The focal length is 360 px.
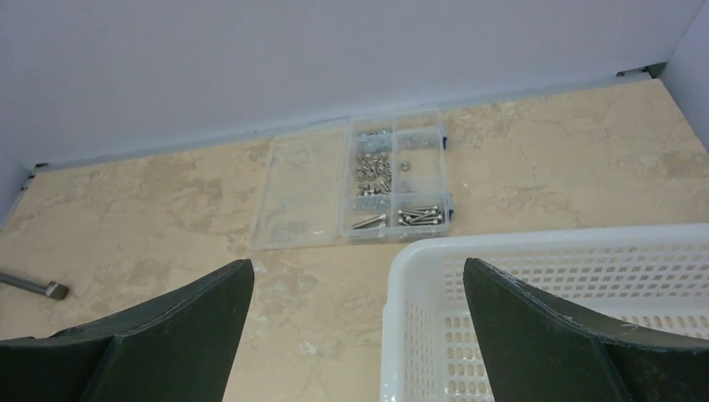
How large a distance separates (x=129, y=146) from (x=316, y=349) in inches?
21.77

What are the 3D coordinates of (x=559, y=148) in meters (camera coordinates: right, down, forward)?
(0.263, -0.076, 0.478)

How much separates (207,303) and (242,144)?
561 mm

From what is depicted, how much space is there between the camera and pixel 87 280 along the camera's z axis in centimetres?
54.3

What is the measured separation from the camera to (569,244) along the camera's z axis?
0.310m

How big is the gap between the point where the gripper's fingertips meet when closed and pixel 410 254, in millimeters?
190

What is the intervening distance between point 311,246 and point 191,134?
350 mm

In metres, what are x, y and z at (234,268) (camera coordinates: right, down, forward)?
(-0.045, 0.022, 0.127)

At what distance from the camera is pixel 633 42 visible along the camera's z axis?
0.492 m

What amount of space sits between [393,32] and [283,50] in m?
0.157

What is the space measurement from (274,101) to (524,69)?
39.1 centimetres

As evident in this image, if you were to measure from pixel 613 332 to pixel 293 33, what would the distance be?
515mm

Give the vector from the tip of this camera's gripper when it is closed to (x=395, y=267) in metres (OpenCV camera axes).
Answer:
(0.032, 0.030, 0.183)

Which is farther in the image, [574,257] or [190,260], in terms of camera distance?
[190,260]

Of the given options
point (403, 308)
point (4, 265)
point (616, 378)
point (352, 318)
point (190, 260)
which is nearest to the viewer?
point (616, 378)

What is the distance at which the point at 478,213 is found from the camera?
45.6 cm

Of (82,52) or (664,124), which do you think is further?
(82,52)

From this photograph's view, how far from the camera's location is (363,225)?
1.569ft

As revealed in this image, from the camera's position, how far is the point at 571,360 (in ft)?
0.237

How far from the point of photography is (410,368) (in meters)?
0.302

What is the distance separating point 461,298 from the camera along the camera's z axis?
15.02 inches

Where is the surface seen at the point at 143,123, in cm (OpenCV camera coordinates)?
(-39.3, -14.9, 64.9)

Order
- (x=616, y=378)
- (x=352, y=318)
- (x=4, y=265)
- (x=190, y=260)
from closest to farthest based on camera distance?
(x=616, y=378) → (x=352, y=318) → (x=190, y=260) → (x=4, y=265)

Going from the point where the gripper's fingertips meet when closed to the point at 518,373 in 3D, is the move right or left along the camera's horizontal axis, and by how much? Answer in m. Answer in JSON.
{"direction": "right", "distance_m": 0.044}

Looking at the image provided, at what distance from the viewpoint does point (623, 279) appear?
0.334 m

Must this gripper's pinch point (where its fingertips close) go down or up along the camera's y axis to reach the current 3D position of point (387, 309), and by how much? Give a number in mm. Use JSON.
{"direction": "down", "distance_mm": 62}

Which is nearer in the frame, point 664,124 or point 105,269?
point 664,124
